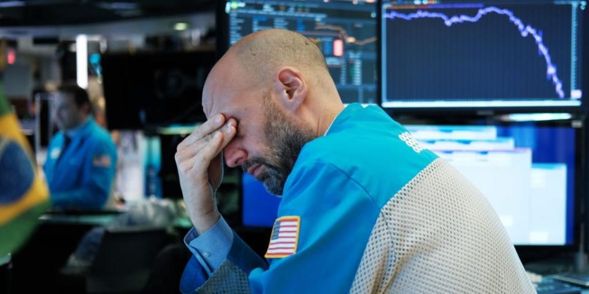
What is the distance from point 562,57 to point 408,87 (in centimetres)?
49

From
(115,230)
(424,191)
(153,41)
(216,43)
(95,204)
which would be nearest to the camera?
(424,191)

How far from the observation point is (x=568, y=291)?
1.83 metres

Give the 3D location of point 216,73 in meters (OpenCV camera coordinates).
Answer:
(-0.14, -0.14, 1.25)

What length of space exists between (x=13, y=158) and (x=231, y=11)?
5.10ft

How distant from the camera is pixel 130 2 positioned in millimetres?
6605

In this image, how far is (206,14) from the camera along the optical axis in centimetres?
722

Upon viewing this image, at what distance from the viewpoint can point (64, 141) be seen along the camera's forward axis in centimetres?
430

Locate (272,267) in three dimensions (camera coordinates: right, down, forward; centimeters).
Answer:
(-3, 17, 93)

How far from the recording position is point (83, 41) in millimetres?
7926

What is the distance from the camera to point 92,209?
13.1ft

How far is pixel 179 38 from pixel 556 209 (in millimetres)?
5669

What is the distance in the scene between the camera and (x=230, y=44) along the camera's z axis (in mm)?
2033

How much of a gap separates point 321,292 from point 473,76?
1.39m

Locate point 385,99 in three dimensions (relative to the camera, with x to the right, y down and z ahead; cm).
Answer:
(29, -15, 213)

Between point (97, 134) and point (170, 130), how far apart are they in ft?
4.85

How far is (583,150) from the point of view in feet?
7.02

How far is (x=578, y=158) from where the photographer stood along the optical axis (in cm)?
212

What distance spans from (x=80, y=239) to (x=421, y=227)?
10.2 feet

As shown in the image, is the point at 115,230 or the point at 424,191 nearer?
the point at 424,191

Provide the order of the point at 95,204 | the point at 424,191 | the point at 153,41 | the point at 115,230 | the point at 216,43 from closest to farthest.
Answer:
the point at 424,191 → the point at 216,43 → the point at 115,230 → the point at 95,204 → the point at 153,41

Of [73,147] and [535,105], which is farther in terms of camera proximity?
[73,147]

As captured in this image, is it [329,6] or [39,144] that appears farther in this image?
[39,144]
